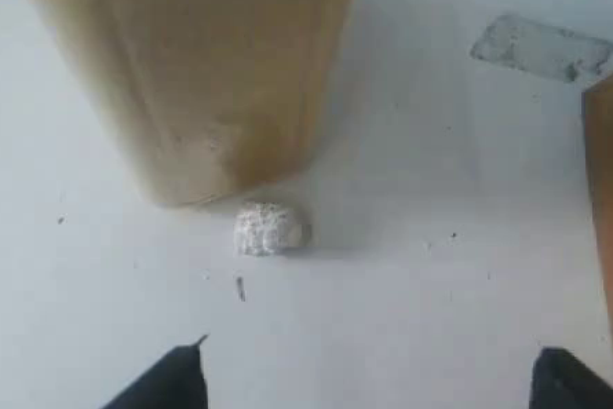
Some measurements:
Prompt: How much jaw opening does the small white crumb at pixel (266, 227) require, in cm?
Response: I'd estimate 1.6cm.

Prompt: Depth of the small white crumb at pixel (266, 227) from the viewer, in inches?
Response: Roughly 8.1in from the viewpoint.

